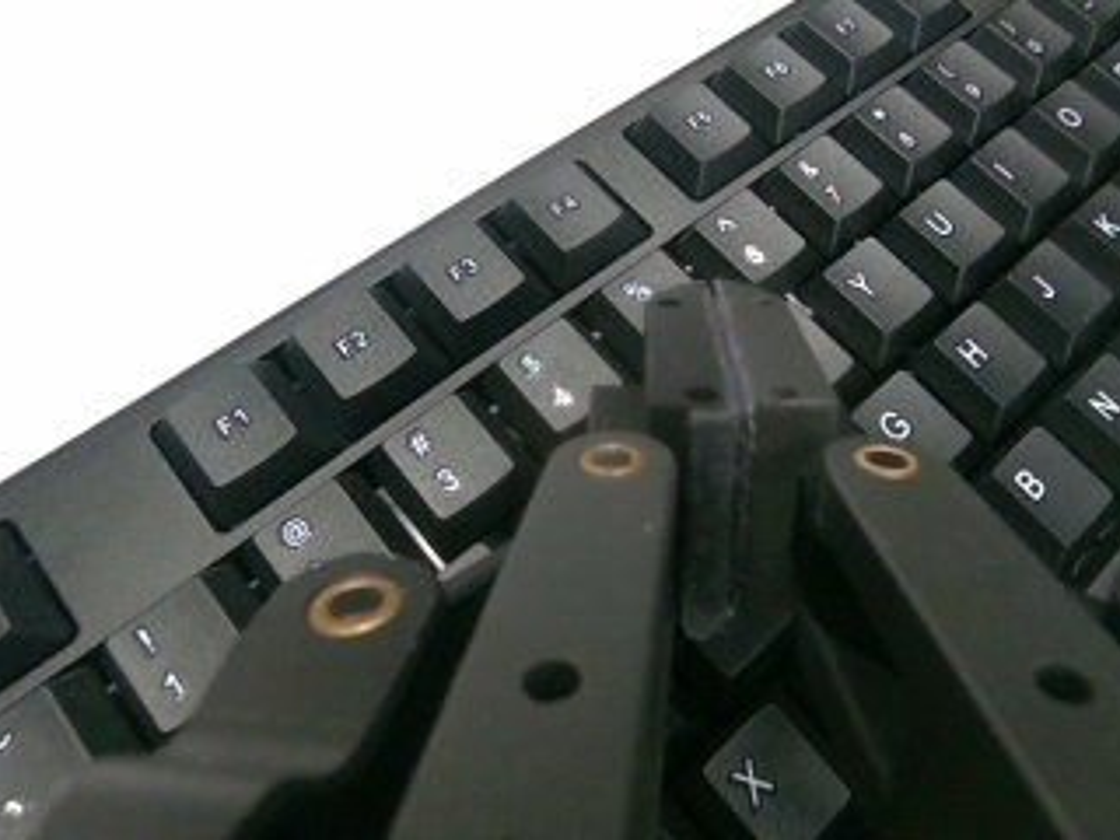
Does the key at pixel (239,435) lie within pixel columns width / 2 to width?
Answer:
no
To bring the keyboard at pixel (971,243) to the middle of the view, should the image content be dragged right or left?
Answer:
left
